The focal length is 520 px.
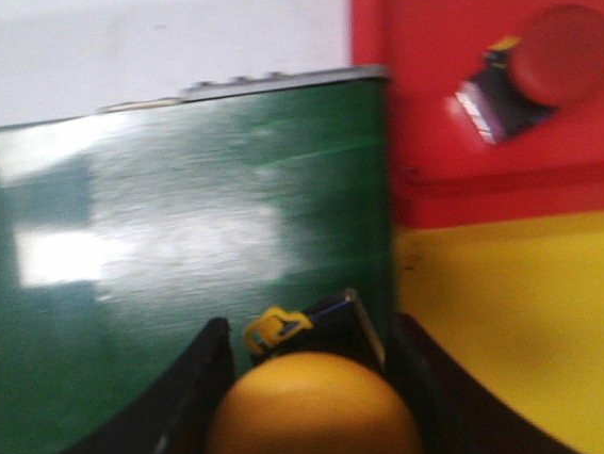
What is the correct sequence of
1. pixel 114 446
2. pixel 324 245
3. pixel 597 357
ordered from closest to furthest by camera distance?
pixel 114 446, pixel 324 245, pixel 597 357

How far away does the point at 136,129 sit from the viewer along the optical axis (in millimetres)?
207

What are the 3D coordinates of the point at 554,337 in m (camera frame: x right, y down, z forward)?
(0.126, 0.055, 0.263)

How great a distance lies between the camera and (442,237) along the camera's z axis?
266 millimetres

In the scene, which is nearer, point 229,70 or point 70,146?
point 70,146

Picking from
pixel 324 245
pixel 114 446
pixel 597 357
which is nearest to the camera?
pixel 114 446

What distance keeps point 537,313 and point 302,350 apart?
0.648 ft

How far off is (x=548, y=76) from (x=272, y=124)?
4.12 inches

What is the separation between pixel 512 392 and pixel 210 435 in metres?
0.229

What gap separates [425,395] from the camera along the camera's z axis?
85mm

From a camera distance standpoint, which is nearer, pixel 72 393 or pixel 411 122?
pixel 72 393

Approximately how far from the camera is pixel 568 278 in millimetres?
264

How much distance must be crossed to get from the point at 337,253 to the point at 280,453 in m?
0.128

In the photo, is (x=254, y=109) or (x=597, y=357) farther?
(x=597, y=357)

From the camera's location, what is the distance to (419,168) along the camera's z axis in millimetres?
269

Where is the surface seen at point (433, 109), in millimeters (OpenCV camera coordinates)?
(68, -61, 270)

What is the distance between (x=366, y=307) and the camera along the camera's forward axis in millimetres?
204

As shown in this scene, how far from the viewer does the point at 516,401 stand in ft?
0.859

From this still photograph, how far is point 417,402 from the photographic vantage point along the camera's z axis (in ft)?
0.261

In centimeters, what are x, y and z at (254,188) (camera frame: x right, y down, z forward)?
(-1.9, -1.5, 20.6)

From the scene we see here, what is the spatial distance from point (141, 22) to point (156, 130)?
10.4cm

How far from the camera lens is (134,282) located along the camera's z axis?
20.8 centimetres

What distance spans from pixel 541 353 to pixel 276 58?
0.661 ft
